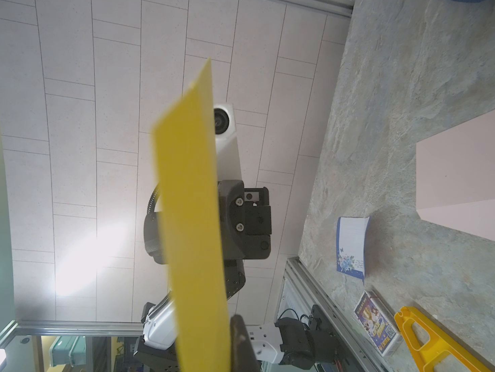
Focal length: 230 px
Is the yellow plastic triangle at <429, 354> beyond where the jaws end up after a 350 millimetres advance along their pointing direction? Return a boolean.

False

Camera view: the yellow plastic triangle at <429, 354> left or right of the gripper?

right

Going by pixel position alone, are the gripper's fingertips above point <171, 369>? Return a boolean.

True.

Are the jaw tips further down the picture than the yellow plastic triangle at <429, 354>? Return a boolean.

False.

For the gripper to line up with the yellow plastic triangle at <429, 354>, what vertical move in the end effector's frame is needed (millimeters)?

Looks like 258 millimetres down.

